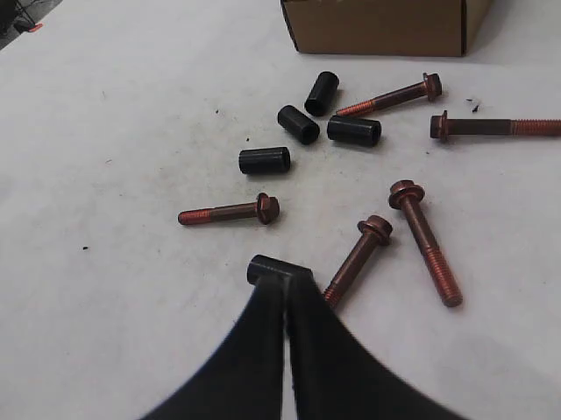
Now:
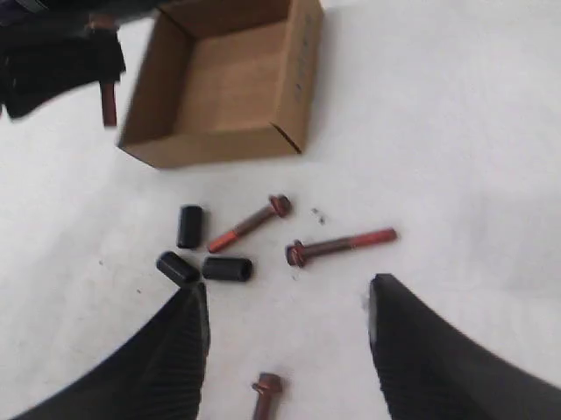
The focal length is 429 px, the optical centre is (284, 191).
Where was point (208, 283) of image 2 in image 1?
[324, 143]
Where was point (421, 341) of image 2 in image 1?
on the gripper
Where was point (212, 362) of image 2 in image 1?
[308, 207]
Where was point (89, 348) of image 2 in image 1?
[179, 174]
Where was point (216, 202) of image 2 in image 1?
[354, 83]
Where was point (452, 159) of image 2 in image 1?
out of view
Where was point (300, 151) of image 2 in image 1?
[464, 53]
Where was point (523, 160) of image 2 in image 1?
out of view
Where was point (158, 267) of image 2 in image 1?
[276, 120]
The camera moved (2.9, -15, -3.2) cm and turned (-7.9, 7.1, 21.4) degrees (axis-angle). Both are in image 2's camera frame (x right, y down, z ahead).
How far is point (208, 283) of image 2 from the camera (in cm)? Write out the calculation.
Same point in image 1: (324, 143)
Lens distortion: small
Without the rotation = (324, 143) rotated by (7.9, -7.1, -21.4) degrees = (240, 81)
Disparity in y = 81 - 283 = -202 px
Pixels from centre = 81 - 191 = -110 px
Depth = (focal length * move down - pixels from centre * move ahead) / disparity = (429 * (-15) - (-110) * (-3.2)) / (-202) = (-6435 - 352) / (-202) = -6787 / (-202) = 33.6 cm
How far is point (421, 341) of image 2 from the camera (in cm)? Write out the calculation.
Same point in image 1: it moves with the camera, so can't triangulate
Estimated depth: about 9.0 cm
